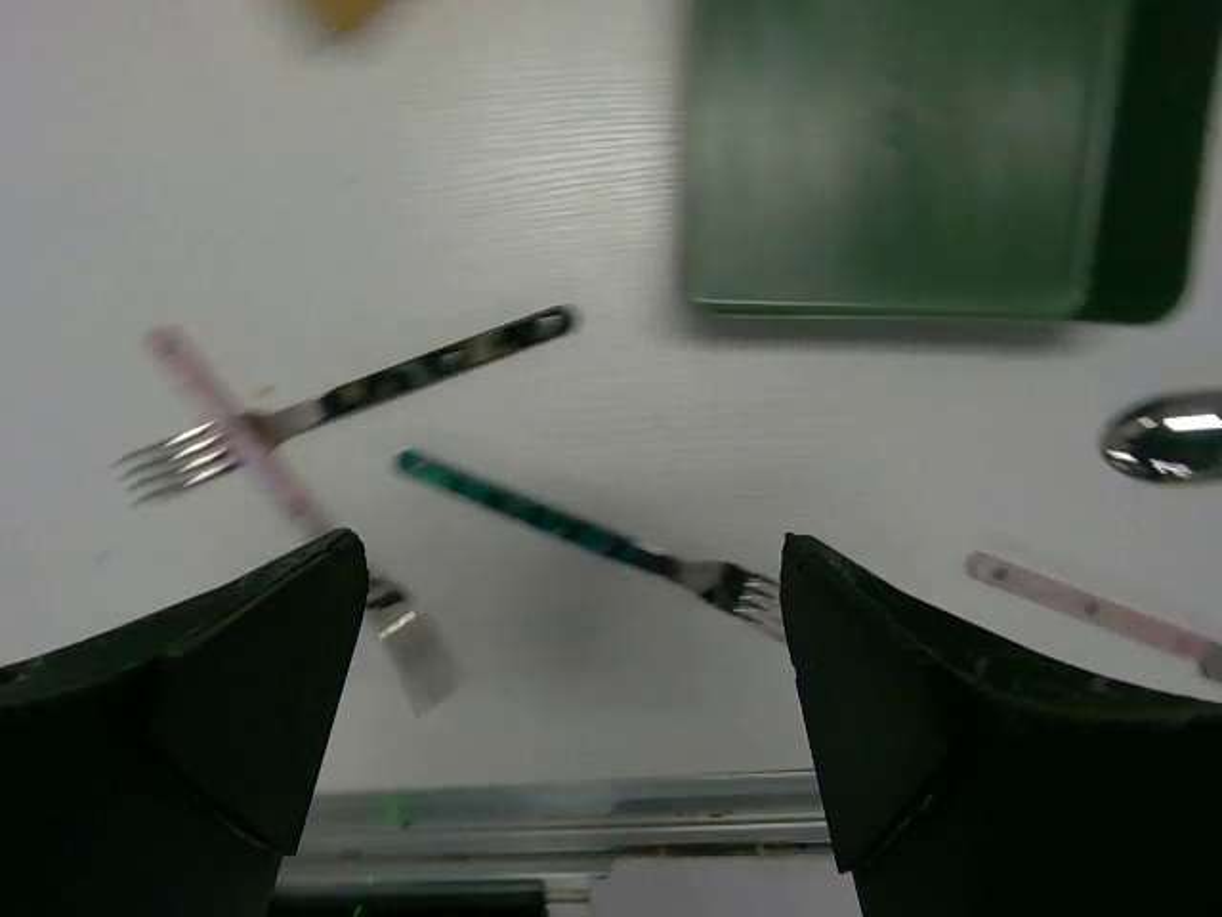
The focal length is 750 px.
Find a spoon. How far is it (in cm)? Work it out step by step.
Position in the image: (1165, 440)
Edges: (1161, 398), (1161, 482)
Span in pixels = 482 - 398 = 84 px
True span: about 3.8 cm
Depth = focal length * true span / span in pixels = 750 * 3.8 / 84 = 33.9 cm
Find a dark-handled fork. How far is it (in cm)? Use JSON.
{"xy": [163, 469], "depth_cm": 35.6}
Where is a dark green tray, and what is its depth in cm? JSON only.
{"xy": [898, 157], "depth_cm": 31.5}
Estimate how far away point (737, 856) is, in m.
0.381
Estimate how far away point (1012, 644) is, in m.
0.090
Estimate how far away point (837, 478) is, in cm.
34.3
